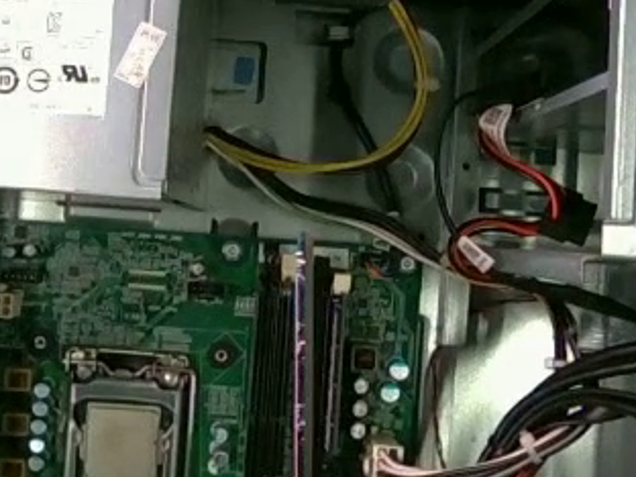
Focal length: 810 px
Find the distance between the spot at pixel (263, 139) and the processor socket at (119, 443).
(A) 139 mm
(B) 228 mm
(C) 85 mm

A

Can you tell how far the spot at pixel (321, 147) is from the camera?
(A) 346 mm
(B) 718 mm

A

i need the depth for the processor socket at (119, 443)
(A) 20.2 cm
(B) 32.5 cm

B

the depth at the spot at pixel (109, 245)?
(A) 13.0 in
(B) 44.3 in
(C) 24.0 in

A

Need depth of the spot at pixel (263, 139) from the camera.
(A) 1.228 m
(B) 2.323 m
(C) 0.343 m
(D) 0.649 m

C

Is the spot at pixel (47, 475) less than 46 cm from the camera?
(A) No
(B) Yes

B

